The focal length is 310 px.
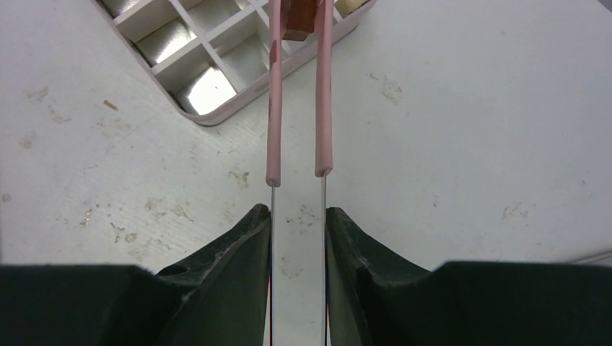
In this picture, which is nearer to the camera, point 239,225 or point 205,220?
point 239,225

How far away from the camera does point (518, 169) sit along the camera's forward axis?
318 millimetres

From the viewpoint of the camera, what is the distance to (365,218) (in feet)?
0.969

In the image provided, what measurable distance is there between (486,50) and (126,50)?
33.4cm

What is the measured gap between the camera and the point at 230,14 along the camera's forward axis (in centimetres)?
26.9

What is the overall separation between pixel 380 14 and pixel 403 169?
0.147 m

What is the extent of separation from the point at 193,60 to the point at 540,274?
9.78 inches

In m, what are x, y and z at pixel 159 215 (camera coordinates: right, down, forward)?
(-0.124, 0.037, 0.268)

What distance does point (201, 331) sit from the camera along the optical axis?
0.053 m

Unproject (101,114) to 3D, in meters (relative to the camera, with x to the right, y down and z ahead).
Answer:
(-0.168, -0.048, 0.258)

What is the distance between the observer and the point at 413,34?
0.972 ft

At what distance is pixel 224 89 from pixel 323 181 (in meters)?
0.118

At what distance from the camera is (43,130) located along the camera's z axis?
0.252 metres

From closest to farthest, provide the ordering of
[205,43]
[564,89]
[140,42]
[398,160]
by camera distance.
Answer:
[205,43], [140,42], [398,160], [564,89]

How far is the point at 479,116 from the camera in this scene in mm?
309

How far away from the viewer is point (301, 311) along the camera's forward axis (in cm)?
28.9

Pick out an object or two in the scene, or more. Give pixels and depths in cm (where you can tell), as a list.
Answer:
- brown chocolate (301, 17): 15.2 cm
- gridded tin (217, 80)

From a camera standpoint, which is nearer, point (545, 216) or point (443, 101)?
point (443, 101)
